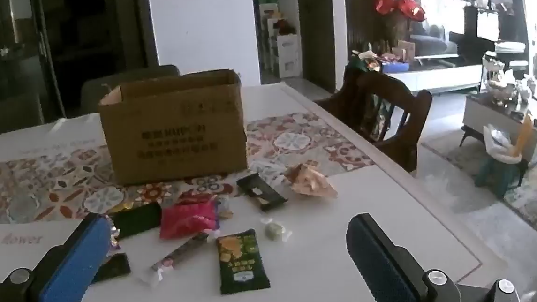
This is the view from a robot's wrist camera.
**Say the depth of the white tabletop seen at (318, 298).**
24.5 centimetres, roughly.

**Say the depth of the pink packet seen at (188, 219).**
35.5 centimetres, roughly.

**Say the depth of the open cardboard box.**
44.7 centimetres, roughly.

**Say the depth of the green packet seen at (242, 263).**
29.4 centimetres, roughly.

**How wide must the gripper open to fit around the open cardboard box?**
roughly 22.7 centimetres

